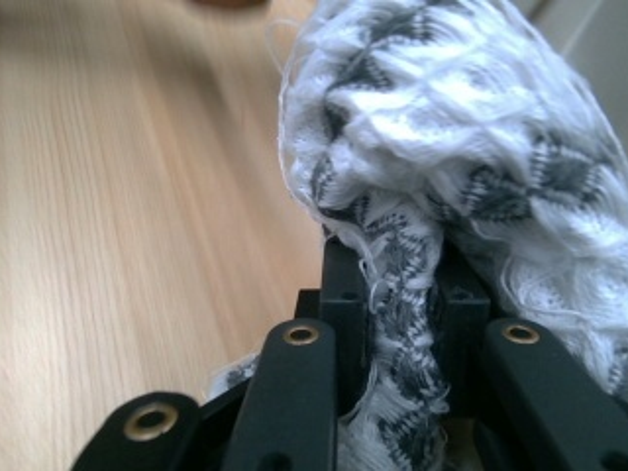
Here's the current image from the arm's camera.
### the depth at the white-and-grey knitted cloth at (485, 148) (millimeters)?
Approximately 72 millimeters.

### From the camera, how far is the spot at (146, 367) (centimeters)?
About 14.7 centimeters.

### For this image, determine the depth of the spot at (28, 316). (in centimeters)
15.2 centimeters, roughly.

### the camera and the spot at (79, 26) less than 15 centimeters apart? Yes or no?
no

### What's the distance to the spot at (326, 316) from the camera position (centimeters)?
Its depth is about 7.7 centimeters.

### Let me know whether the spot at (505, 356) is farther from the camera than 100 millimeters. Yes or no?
no

